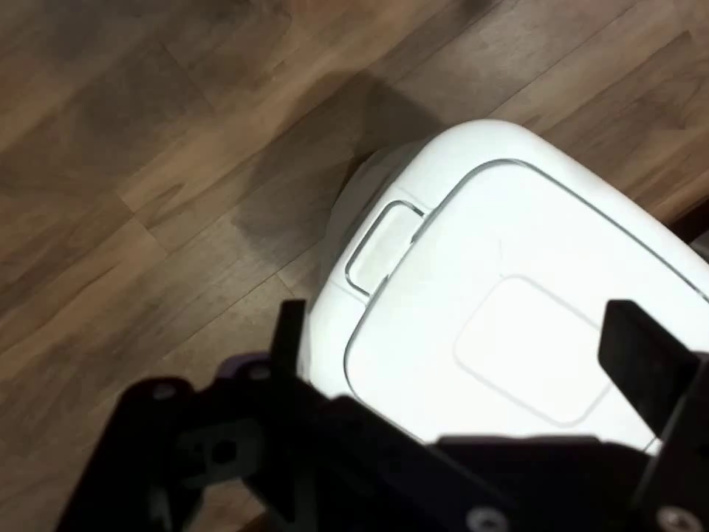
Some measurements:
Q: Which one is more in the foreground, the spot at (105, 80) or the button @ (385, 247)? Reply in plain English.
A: the button @ (385, 247)
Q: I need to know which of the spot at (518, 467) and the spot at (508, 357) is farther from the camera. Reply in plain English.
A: Farther: the spot at (508, 357)
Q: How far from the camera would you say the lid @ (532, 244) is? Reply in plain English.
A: Estimated at 471mm.
